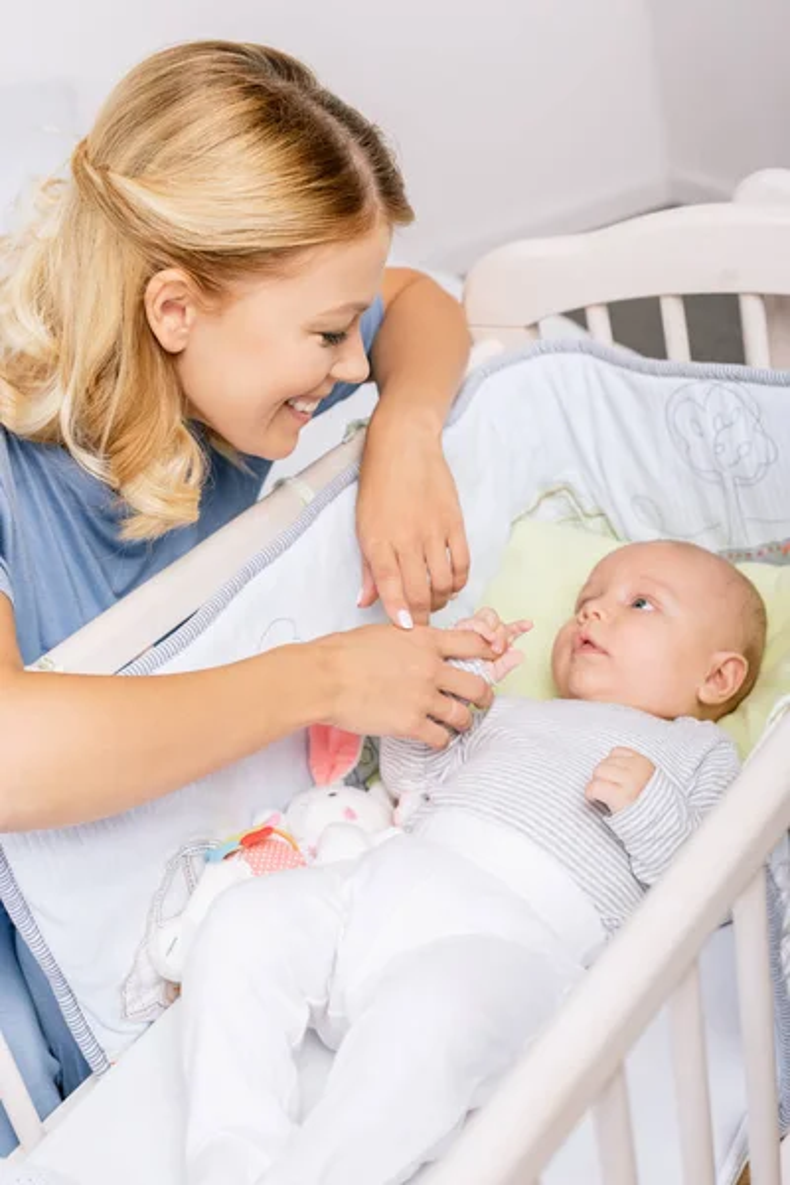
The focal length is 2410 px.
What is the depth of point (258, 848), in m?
1.324
